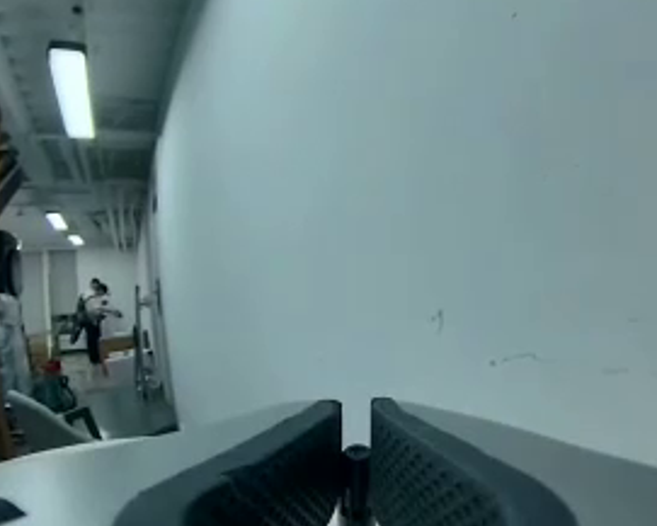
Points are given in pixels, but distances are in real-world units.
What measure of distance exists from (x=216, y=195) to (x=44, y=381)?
342.7 cm

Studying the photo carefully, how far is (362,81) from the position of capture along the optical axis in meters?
0.410

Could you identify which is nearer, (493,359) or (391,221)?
(493,359)

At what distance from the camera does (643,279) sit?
180 mm

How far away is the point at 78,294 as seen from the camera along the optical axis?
4.443 m

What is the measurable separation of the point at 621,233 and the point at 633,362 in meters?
0.083

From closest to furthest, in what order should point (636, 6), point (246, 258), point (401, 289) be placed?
point (636, 6)
point (401, 289)
point (246, 258)

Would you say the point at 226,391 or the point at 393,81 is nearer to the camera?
the point at 393,81

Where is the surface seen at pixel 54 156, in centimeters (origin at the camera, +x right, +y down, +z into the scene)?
(-277.4, -100.2, 315.0)

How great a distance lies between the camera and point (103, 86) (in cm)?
238.3

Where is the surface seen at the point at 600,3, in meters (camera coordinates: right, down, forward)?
(0.181, -0.170, 0.171)

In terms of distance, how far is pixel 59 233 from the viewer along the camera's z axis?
438.2 centimetres

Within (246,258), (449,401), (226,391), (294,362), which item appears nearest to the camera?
(449,401)

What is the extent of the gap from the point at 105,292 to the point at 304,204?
4933mm

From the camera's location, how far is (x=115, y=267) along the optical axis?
4.639 m

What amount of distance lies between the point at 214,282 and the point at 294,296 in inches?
23.66

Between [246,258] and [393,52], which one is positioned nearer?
[393,52]

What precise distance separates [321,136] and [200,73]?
1081 mm

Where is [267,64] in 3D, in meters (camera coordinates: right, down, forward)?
(-0.128, -0.401, 0.677)

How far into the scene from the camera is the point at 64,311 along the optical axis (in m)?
4.353

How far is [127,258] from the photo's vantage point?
15.436 ft

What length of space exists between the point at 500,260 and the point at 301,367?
42.0 centimetres

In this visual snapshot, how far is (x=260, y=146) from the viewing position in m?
0.723
